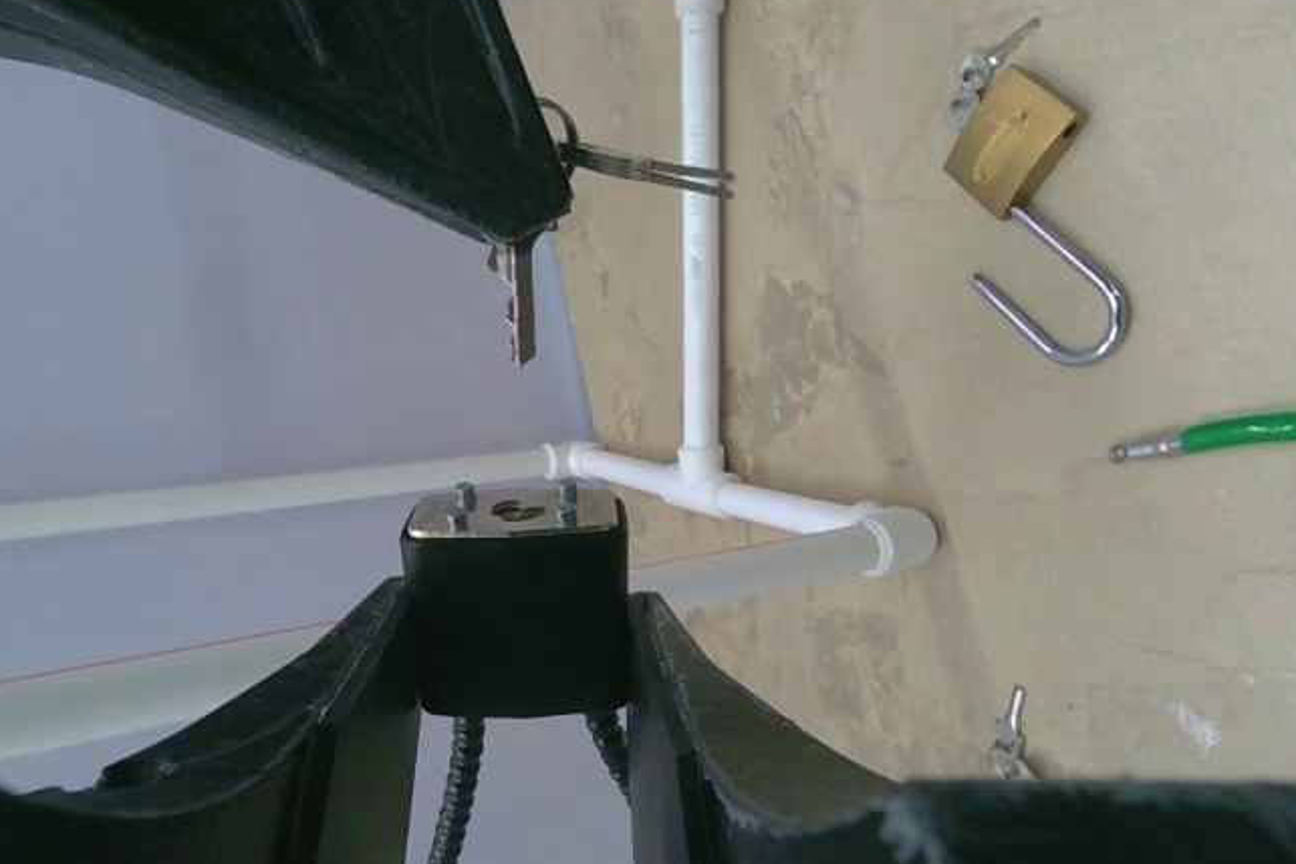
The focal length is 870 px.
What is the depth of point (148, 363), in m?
0.68
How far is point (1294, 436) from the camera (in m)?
0.33
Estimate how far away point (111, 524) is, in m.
0.62
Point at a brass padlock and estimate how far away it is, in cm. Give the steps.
Pixel: (1020, 133)
Edge pixels: (975, 117), (1050, 170)
Size in pixels = sqrt((1050 - 975)**2 + (170 - 117)**2) = 92 px
Physical size ~ 4.5 cm
Distance from the camera = focal length * physical size / size in pixels = 870 * 4.5 / 92 = 42.6 cm
